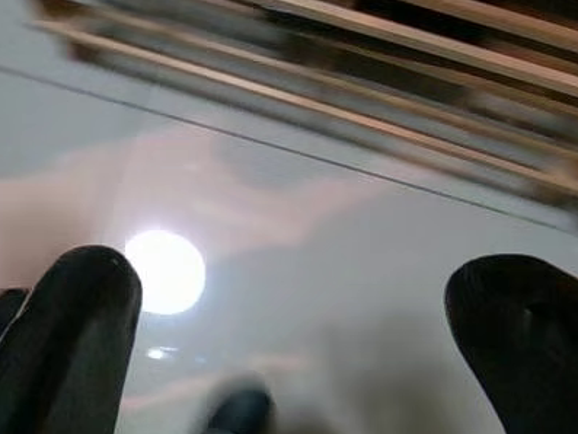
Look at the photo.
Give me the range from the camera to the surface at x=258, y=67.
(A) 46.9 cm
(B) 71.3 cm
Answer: B
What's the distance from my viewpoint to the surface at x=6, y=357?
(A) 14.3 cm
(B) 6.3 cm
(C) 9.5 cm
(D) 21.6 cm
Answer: B
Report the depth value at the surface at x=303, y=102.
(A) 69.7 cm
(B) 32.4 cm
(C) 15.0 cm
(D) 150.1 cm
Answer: A
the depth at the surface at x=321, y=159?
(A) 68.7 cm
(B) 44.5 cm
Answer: A
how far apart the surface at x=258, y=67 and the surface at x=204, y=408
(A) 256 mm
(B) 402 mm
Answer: B
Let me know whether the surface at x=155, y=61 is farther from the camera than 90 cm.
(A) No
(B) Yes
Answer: A
